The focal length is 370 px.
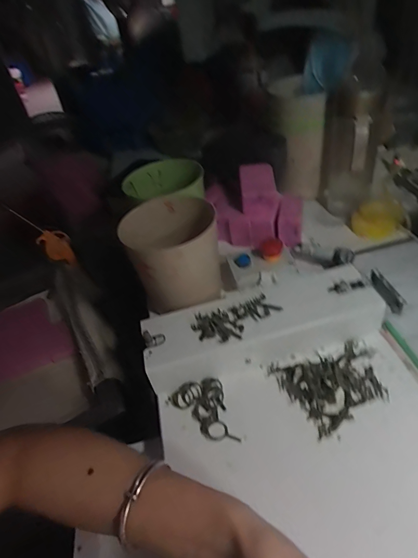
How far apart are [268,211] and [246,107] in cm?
39.7

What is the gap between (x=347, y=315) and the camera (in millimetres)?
380

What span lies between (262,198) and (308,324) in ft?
0.723

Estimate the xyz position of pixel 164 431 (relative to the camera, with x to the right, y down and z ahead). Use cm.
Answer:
(-4.4, 15.0, 36.2)

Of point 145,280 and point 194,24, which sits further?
point 194,24

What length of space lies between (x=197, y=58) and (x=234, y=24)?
0.588 feet

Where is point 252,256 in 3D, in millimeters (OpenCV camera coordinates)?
(58, -30, 487)

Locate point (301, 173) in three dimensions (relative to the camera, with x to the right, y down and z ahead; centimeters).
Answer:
(15.6, -17.8, 61.7)

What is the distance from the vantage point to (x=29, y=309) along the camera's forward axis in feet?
2.285

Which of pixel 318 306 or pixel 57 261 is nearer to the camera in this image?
pixel 318 306

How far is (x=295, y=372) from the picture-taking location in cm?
38.3

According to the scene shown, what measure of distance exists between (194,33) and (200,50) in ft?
0.193

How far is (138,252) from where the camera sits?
407 mm

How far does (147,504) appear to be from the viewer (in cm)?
24.5

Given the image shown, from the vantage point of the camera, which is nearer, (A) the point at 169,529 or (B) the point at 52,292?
(A) the point at 169,529

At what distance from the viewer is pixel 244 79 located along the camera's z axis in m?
0.782

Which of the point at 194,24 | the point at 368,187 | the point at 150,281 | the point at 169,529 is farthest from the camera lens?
the point at 194,24

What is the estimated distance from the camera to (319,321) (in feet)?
1.243

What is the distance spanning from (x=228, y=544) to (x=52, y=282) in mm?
623

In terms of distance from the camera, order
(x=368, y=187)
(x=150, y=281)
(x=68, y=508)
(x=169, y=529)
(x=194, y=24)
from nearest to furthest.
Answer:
(x=169, y=529) < (x=68, y=508) < (x=150, y=281) < (x=368, y=187) < (x=194, y=24)

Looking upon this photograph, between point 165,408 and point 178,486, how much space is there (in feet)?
0.437

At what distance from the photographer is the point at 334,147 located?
561mm

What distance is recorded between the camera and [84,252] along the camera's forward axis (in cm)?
72.8
